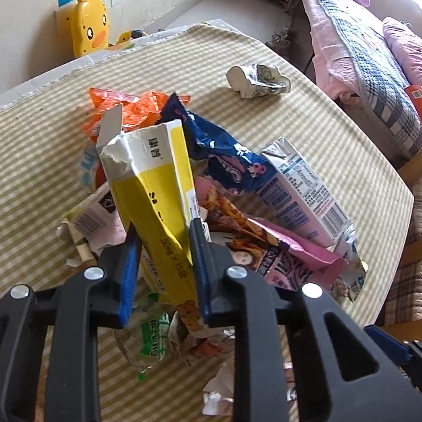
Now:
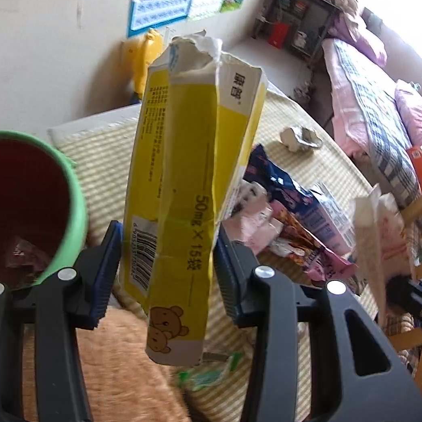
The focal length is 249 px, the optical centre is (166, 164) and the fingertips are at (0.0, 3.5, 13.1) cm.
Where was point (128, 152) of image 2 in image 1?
[17, 136]
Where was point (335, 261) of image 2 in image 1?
[307, 261]
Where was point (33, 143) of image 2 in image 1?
out of view
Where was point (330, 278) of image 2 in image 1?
[305, 280]
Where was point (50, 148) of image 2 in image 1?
out of view
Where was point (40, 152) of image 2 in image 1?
out of view
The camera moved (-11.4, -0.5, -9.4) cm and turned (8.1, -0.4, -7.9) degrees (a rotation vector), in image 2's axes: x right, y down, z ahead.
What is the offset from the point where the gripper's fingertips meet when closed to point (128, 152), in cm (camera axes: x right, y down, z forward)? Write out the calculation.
Same point in image 1: (17, 136)
Lens distortion: too large to triangulate
Depth ≈ 34.6 cm
Right of the camera = (x − centre x) × depth ÷ focal length = (128 − 166) × 34.6 ÷ 249 = -5.3 cm
Down from the camera = (y − centre y) × depth ÷ focal length = (152 − 164) × 34.6 ÷ 249 = -1.7 cm
Offset = (right, down, depth) − fingertips = (-5.3, -1.7, 34.6) − (0.0, 3.5, 13.1) = (-5.3, -5.2, 21.5) cm
Would the fingertips close on that exact spot? no
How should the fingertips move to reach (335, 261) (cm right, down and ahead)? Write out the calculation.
Same point in image 1: (307, 261)
Lens distortion: too large to triangulate
Depth ≈ 24.0 cm
Right of the camera ≈ 21.0 cm
Down from the camera ≈ 12.1 cm
Offset = (right, down, depth) − fingertips = (21.0, 12.1, 24.0) − (0.0, 3.5, 13.1) = (21.0, 8.6, 10.9) cm
Would the fingertips close on that exact spot? no
